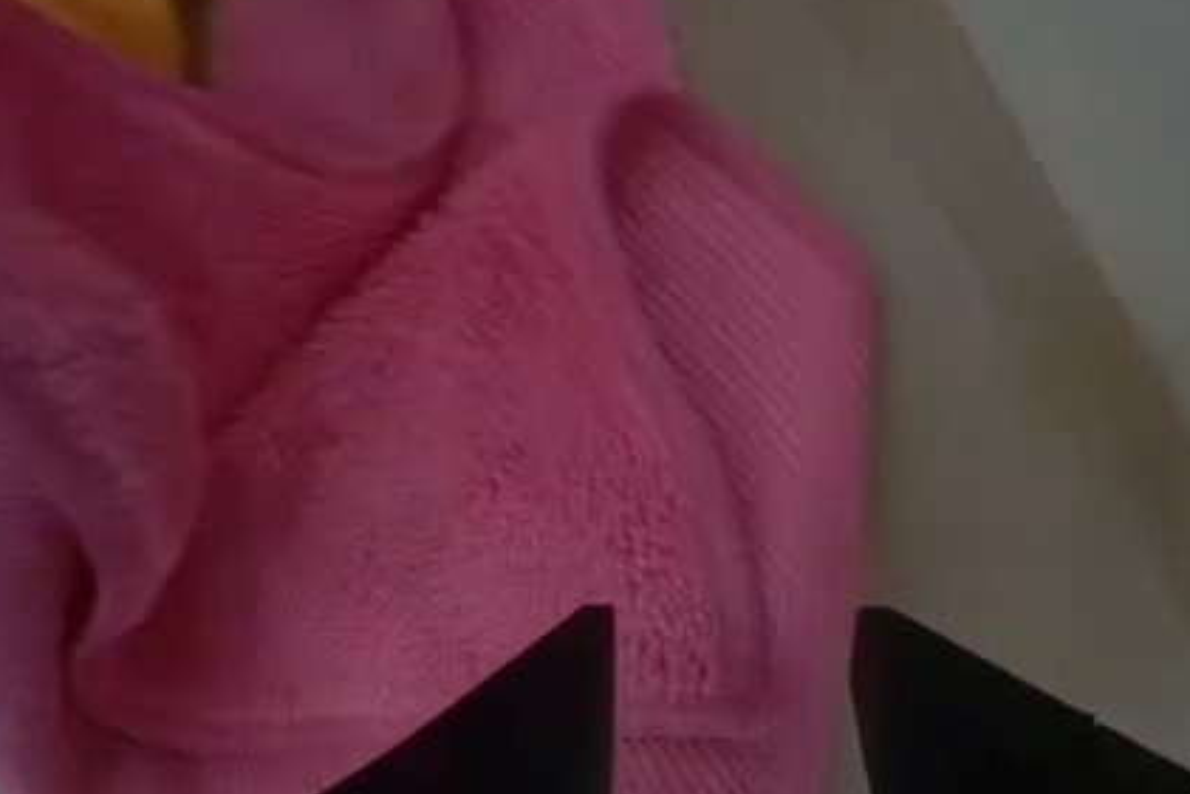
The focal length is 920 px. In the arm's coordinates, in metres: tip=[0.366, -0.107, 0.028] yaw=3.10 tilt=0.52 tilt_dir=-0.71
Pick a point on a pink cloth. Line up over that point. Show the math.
Pink cloth: at (303, 371)
Spot straight below the gripper: (795, 634)
Error right in the image ≈ -0.080 m
Error up in the image ≈ 0.038 m
Image right, in the arm's axes = (cos(yaw), sin(yaw)) = (cos(3.10), sin(3.10)) = (-0.999, 0.042)
Image up, in the arm's axes = (-sin(yaw), cos(yaw)) = (-0.042, -0.999)
Move = error right · image right + error up · image up = -0.080 · (-0.999, 0.042) + 0.038 · (-0.042, -0.999) = (0.078, -0.041) m
New position = tip + move = (0.366, -0.107) + (0.078, -0.041) = (0.444, -0.148) m
Distance to move = √(0.078² + (-0.041)²) = 0.088 m
Already lined up (within 0.02 m)? 0.088 ≥ 0.02, so no
